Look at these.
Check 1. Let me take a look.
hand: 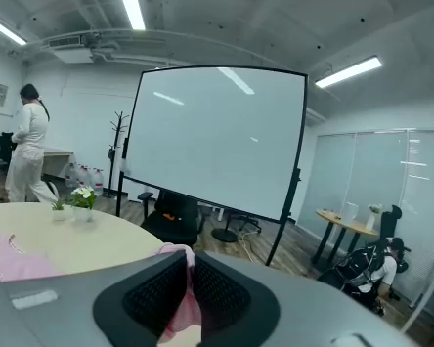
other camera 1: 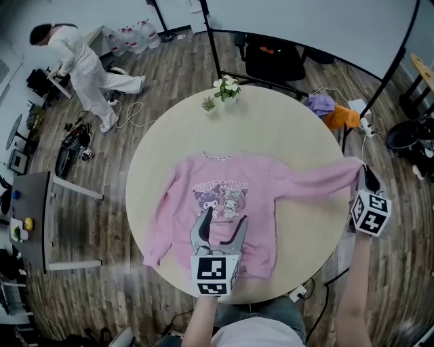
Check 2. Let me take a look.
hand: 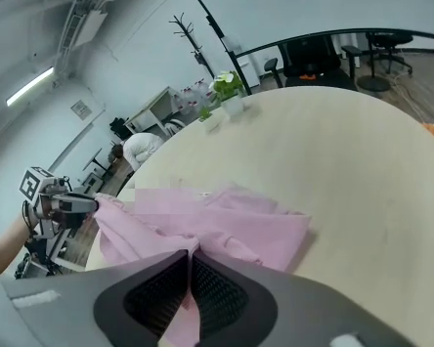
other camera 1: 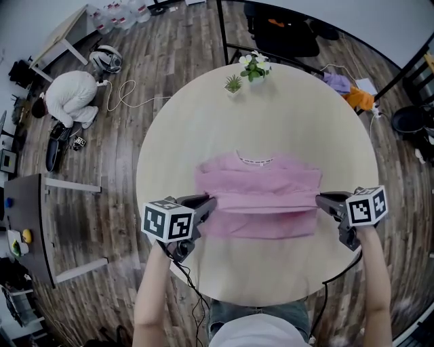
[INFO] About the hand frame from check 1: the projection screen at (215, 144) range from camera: 88.9 centimeters.
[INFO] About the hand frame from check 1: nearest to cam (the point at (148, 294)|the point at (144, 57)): The point at (148, 294).
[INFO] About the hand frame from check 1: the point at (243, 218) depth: 292.9 centimeters.
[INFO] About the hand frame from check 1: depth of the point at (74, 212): 41.0 centimeters.
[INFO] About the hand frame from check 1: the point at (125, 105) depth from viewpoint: 255.0 centimeters.
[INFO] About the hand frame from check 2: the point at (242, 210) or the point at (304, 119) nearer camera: The point at (242, 210).
